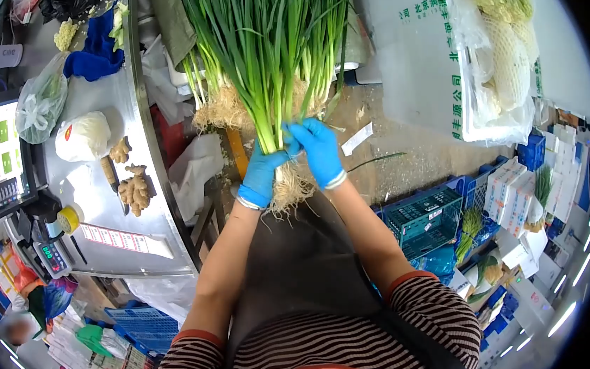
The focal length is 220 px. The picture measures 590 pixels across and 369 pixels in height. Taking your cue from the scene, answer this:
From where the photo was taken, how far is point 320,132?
374 millimetres

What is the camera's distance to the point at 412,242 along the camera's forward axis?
60.42 inches

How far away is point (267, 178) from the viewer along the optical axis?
0.391 metres

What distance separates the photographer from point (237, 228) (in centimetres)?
37.8

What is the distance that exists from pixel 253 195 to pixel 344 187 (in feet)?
0.554

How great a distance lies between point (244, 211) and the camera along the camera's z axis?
0.389 m

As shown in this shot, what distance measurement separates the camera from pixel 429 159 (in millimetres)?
1523

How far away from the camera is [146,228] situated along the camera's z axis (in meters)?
0.520

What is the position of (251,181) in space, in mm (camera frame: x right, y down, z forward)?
(-78, -4, 389)

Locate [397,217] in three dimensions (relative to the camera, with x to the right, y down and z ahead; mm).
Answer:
(689, 225, 1329)

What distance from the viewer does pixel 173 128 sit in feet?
3.106

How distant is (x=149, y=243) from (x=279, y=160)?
0.489 m

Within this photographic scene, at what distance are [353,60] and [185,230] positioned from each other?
719 mm

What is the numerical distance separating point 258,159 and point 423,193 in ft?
5.037

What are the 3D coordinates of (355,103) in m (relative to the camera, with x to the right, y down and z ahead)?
(0.395, -0.509, 1.280)

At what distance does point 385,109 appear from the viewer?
0.668 metres
